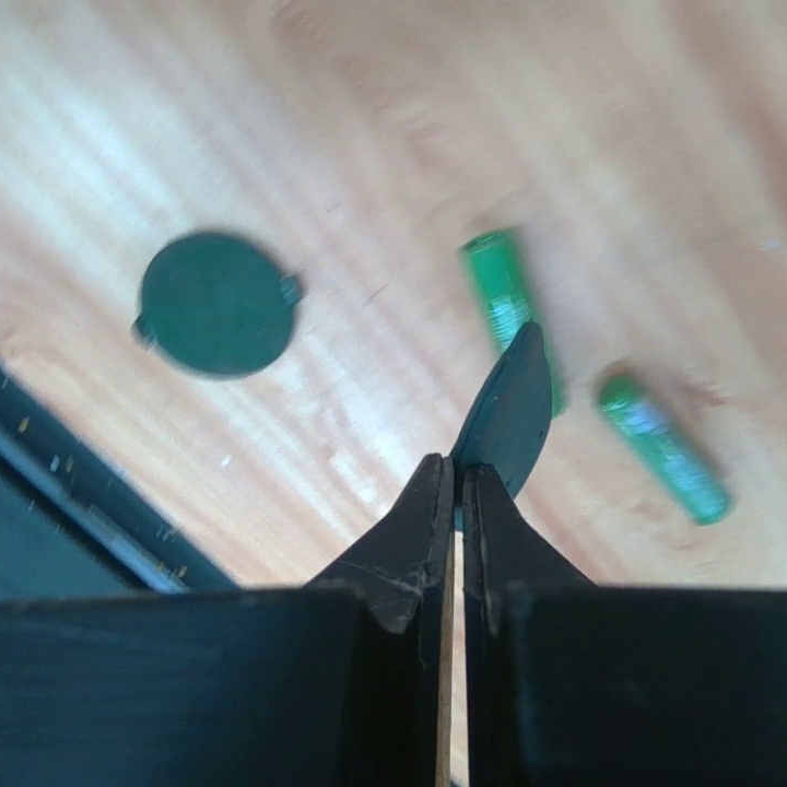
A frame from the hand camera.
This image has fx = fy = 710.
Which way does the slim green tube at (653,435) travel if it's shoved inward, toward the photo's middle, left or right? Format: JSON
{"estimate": "left"}
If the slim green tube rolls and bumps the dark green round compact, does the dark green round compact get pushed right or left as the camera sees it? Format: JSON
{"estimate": "left"}
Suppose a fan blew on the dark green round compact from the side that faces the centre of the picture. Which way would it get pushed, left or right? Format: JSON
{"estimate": "left"}
